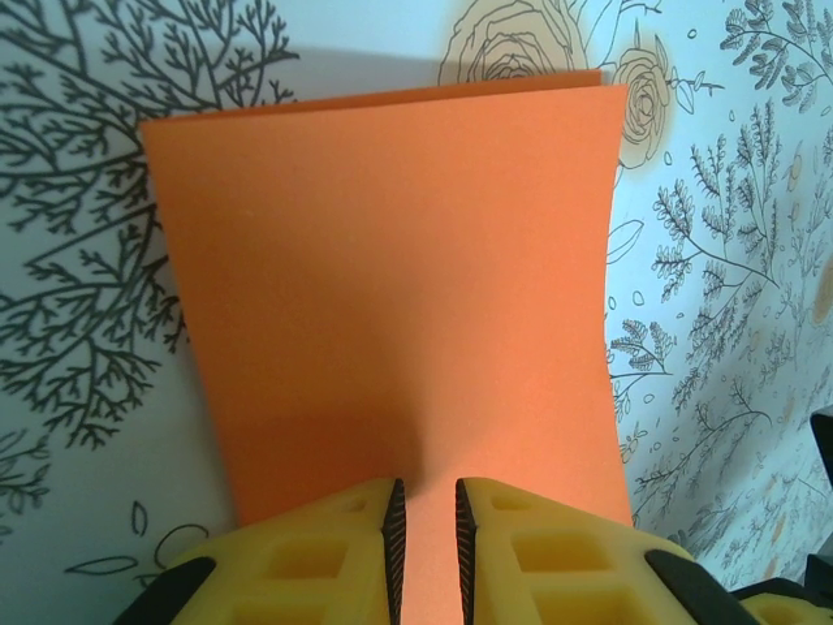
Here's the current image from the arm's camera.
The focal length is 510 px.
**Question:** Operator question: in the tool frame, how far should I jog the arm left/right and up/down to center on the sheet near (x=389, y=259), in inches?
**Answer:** left by 0.3 in, up by 1.7 in

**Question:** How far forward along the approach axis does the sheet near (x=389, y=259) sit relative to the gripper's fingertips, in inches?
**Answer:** 0.3 in

